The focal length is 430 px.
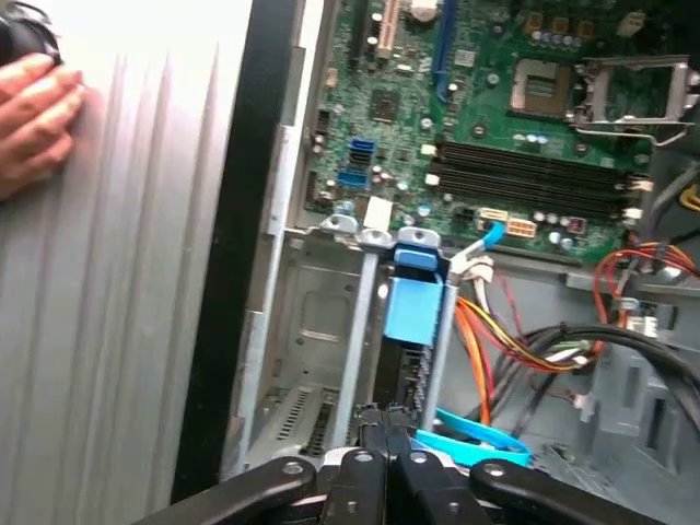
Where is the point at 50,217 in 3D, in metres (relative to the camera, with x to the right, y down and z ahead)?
(-0.251, -0.043, 0.359)

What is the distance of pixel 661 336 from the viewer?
274 millimetres

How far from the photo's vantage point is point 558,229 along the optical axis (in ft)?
1.054

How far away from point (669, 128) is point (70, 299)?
478mm

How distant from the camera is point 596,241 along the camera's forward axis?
1.055ft

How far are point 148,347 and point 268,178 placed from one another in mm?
254

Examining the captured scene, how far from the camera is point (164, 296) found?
35.9 cm

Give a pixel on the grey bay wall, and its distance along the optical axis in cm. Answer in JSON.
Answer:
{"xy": [312, 329], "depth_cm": 34.9}

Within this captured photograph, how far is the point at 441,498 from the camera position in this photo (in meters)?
0.090

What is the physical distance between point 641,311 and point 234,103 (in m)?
0.284

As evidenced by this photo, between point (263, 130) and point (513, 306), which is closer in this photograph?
point (263, 130)

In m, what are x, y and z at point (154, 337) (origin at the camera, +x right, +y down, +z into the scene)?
(-0.164, 0.058, 0.360)

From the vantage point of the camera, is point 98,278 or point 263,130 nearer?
point 263,130

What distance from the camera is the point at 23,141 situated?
31.7 centimetres

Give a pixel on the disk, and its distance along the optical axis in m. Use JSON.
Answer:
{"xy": [397, 378], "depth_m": 0.193}

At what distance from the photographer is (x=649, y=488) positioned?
0.860 ft

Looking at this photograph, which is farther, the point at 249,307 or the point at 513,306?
the point at 513,306

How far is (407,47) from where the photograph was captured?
32.6cm

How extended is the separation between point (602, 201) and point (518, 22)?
0.484 feet
